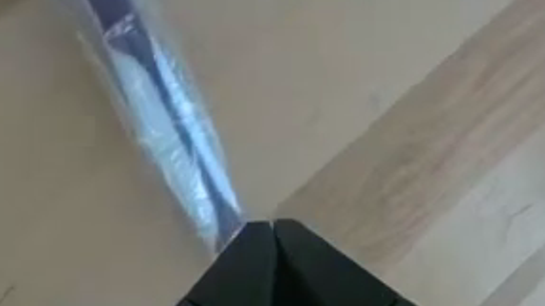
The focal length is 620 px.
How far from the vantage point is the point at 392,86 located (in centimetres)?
18.6

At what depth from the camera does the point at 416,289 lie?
21.6 cm

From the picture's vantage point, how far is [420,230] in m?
0.208

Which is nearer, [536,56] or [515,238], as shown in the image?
[536,56]

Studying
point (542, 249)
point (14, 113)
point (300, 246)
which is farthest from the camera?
point (542, 249)

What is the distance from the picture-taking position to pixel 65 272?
157mm

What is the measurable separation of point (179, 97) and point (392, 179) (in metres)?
0.078

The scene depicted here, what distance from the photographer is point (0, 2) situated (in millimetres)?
131

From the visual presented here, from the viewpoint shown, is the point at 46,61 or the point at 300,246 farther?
the point at 46,61

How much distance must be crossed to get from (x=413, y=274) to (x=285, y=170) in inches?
2.61

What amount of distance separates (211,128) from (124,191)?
28mm

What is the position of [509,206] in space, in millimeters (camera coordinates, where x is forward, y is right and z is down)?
(224, 83, 18)

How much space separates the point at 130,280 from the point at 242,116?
0.177 ft

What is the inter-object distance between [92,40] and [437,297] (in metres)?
0.150

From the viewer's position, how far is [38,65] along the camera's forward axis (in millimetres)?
139

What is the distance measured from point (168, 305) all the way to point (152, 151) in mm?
49

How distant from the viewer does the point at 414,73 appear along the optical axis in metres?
0.188

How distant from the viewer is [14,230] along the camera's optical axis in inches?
5.81

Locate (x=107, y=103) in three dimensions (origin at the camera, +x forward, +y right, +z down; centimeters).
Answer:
(14.9, -4.1, -1.2)

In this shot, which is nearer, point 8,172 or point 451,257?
point 8,172

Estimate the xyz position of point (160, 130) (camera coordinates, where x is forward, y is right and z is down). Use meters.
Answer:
(0.150, -0.028, -0.006)

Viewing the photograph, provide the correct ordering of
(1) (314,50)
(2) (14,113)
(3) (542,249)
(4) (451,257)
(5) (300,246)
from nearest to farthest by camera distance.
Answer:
1. (5) (300,246)
2. (2) (14,113)
3. (1) (314,50)
4. (4) (451,257)
5. (3) (542,249)

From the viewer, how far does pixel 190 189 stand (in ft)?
0.516
